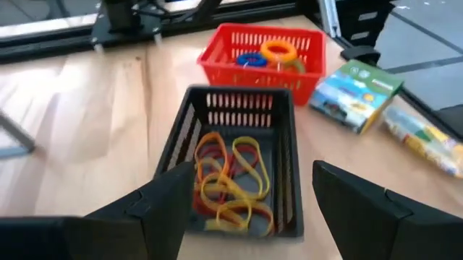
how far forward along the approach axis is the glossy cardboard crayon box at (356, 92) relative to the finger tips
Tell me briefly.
About 18.5 centimetres along the axis.
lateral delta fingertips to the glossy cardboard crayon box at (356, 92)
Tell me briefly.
Should be 13.8 centimetres to the right.
